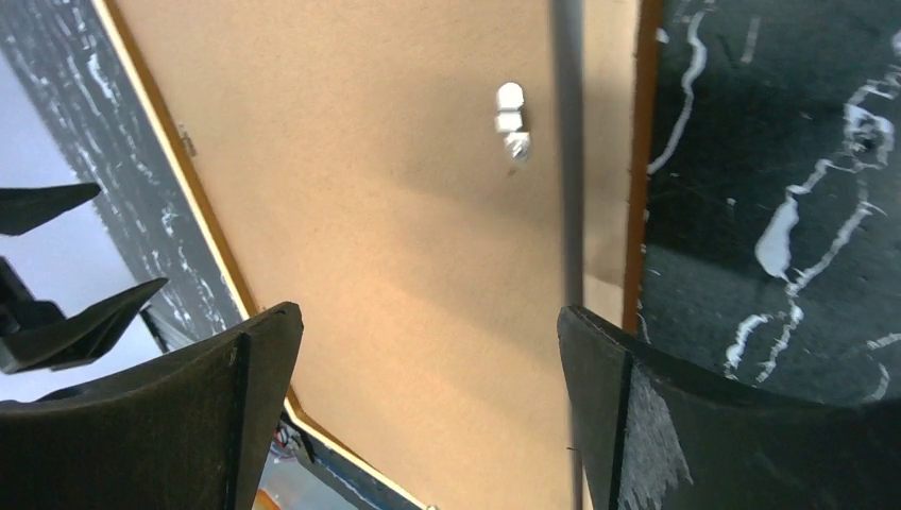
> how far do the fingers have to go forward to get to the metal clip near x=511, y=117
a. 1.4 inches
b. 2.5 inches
b
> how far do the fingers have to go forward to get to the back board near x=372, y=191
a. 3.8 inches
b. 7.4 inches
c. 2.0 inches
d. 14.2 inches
a
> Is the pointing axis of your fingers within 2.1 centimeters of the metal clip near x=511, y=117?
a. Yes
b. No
b
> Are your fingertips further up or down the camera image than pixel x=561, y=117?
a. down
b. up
a
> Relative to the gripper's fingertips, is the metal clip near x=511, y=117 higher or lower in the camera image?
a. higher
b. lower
a
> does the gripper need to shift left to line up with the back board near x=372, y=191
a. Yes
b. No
a
